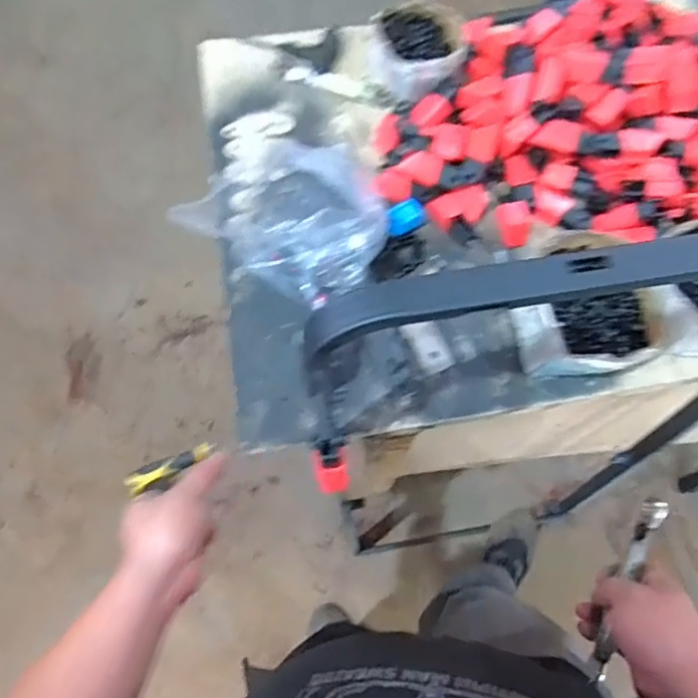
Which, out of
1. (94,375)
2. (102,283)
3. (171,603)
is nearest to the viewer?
(171,603)

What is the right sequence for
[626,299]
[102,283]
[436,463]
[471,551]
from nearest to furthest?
[626,299], [436,463], [471,551], [102,283]

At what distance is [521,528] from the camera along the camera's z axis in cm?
123.3

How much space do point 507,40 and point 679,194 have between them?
32.9cm

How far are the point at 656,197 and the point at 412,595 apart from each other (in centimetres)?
94.5

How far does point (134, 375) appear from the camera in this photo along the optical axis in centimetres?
150.4

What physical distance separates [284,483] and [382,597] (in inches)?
12.96

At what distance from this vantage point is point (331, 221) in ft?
2.25

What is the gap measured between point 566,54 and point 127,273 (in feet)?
4.43

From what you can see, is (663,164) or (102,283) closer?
(663,164)

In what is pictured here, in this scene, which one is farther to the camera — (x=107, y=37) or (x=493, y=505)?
(x=107, y=37)

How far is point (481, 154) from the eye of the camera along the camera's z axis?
0.75m

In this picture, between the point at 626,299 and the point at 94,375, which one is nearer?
the point at 626,299

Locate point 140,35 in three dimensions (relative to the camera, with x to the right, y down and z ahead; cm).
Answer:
(-64.9, -97.7, 181.6)

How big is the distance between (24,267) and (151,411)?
63.1cm

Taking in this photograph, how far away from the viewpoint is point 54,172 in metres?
1.80

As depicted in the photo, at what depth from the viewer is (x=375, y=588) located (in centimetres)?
128.6

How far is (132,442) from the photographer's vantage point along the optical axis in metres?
1.46

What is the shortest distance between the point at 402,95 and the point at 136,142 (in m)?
1.29

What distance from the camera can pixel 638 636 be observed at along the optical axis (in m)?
0.44

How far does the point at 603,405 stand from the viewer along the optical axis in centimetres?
92.8

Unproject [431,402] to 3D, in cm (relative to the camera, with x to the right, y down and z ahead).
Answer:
(9.7, 6.2, 68.1)

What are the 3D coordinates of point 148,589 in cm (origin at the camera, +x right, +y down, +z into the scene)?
(-15.8, 19.0, 47.1)
